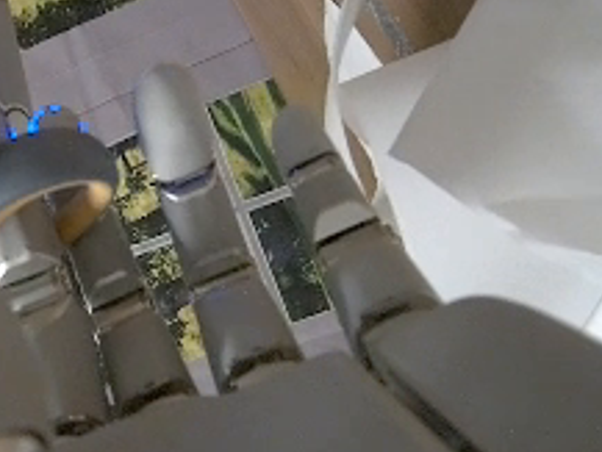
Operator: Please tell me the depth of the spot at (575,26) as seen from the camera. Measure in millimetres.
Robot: ~183 mm
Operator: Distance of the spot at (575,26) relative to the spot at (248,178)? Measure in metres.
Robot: ~0.48 m
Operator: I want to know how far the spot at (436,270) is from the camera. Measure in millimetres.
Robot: ~252 mm
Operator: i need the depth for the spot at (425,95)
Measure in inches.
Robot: ~8 in
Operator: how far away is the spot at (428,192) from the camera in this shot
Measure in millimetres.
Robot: ~234 mm
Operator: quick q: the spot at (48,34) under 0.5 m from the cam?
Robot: no
